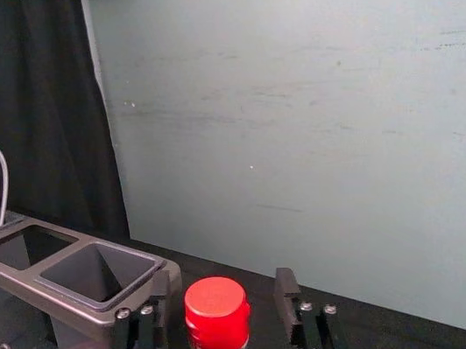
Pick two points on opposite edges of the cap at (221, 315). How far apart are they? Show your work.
Real size ≈ 3.1 cm
Opposite edges: (185, 315), (250, 315)
Apparent size = 250 - 185 = 65 px
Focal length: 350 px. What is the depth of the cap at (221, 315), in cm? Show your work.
Distance from the camera = focal length × real size / apparent size = 350 × 3.1 / 65 = 16.7 cm
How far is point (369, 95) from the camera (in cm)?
59.2
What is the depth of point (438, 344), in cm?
32.3
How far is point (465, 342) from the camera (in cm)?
32.2
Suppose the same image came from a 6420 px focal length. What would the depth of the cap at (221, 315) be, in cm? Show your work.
Distance from the camera = focal length × real size / apparent size = 6420 × 3.1 / 65 = 306.2 cm
